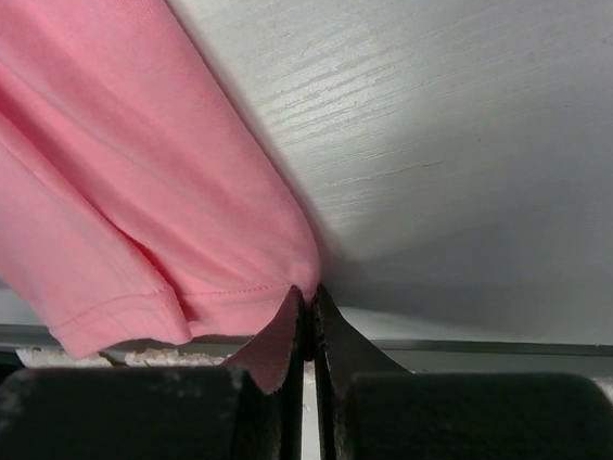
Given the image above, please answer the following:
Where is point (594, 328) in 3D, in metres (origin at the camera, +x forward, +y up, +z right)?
(0.109, -0.026, 0.075)

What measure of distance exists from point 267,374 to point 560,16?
8.2 centimetres

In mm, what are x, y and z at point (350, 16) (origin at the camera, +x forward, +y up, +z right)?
(88, 44, 9)

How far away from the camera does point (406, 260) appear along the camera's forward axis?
12.1 cm

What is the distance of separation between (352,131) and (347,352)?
5.2 centimetres

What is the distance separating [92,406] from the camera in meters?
0.03

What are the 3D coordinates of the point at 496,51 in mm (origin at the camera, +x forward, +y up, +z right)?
(81, 34, 36)

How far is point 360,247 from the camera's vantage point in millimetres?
125

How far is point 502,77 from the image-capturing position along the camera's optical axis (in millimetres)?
83

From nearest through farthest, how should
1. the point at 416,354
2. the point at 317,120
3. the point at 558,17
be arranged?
the point at 558,17 < the point at 317,120 < the point at 416,354

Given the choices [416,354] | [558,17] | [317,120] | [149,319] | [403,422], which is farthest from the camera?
[149,319]

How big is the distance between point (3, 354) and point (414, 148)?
379 mm

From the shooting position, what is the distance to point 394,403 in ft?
0.11

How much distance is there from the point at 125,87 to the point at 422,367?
0.13 metres

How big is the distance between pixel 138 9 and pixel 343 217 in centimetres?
7.4

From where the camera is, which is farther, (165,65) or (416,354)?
(416,354)

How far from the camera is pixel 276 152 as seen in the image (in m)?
0.12

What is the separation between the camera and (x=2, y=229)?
20.4 cm

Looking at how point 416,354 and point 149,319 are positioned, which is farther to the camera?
point 149,319

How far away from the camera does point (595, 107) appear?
80 mm

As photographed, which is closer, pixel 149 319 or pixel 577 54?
pixel 577 54

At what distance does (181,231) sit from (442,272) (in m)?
0.09

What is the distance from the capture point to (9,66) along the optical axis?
0.13m
